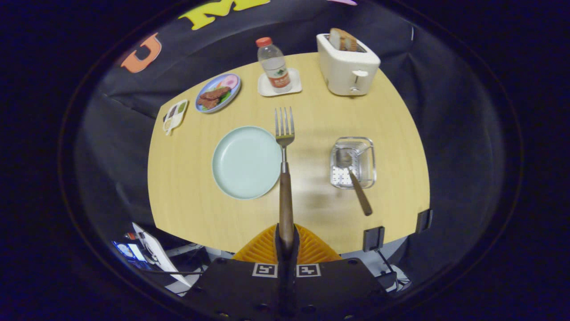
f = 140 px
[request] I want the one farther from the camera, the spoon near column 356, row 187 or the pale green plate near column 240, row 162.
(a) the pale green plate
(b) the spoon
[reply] (a)
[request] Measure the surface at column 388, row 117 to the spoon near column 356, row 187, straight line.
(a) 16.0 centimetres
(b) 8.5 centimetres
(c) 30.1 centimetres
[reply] (c)
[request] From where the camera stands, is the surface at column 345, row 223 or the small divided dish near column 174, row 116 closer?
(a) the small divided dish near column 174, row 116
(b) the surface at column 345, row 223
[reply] (b)
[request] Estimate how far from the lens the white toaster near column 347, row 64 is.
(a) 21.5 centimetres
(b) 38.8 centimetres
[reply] (a)
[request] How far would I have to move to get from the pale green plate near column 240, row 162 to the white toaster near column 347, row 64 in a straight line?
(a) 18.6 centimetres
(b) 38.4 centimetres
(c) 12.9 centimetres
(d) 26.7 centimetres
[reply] (b)
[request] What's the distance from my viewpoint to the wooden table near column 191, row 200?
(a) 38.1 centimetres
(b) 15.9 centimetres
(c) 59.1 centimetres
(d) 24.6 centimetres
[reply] (a)
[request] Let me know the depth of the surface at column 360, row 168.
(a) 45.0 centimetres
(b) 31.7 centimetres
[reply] (b)
